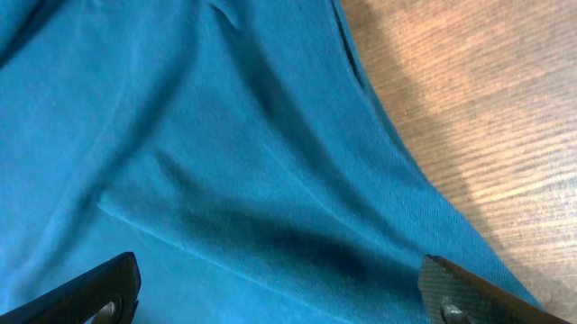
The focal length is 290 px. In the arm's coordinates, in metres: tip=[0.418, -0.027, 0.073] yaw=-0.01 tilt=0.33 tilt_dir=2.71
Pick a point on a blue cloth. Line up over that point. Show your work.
Blue cloth: pixel (203, 151)
Going straight down, the gripper lands at: (328, 184)
Gap right in the picture ≈ -0.084 m
Gap up in the picture ≈ 0.010 m
Picture right, in the arm's axes = (cos(yaw), sin(yaw)) = (cos(-0.01), sin(-0.01)) = (1.000, -0.010)
Picture up, in the arm's axes = (-sin(yaw), cos(yaw)) = (0.010, 1.000)
Move = gap right × picture right + gap up × picture up = -0.084 × (1.000, -0.010) + 0.010 × (0.010, 1.000) = (-0.084, 0.011) m
New position = tip + move = (0.418, -0.027) + (-0.084, 0.011) = (0.334, -0.016) m
Length of the move = √((-0.084)² + 0.011²) = 0.085 m
Lined up to begin with (within 0.02 m)? 0.085 ≥ 0.02, so no
